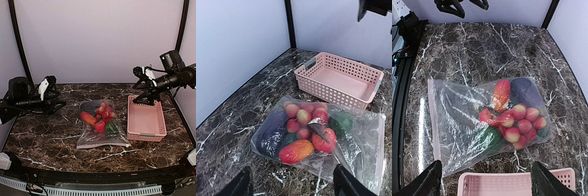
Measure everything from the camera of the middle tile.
Distance of the spot at (303, 68) from camera < 30 centimeters? Write 1 for yes and 0 for no.
0
Would the spot at (236, 23) be farther from the viewpoint than the spot at (296, 50)? Write 1 for yes and 0 for no.
0
Hey, which is nearer the camera, the spot at (263, 76) or the spot at (247, 141)?
The spot at (247, 141)
What distance is the spot at (245, 122) from the camera at? Round it.
47 centimeters
need distance the spot at (288, 153) to the spot at (245, 122)
Round it.
24 centimeters
